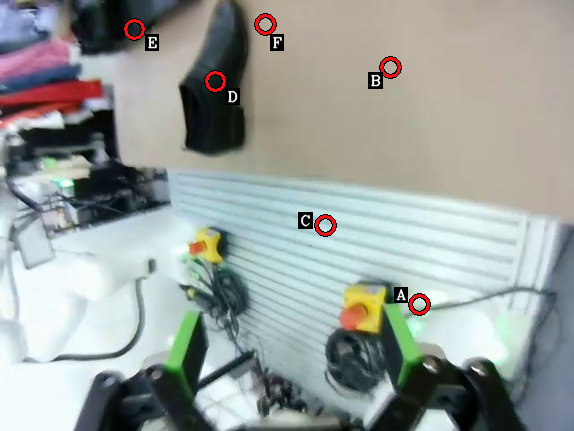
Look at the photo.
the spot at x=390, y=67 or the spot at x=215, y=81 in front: The spot at x=390, y=67.
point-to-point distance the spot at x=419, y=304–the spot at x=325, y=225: 23.8 cm.
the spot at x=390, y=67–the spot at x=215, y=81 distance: 25.7 cm.
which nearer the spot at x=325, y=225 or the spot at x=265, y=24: The spot at x=265, y=24.
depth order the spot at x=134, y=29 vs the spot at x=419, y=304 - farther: The spot at x=134, y=29.
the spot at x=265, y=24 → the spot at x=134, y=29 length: 39.4 cm.
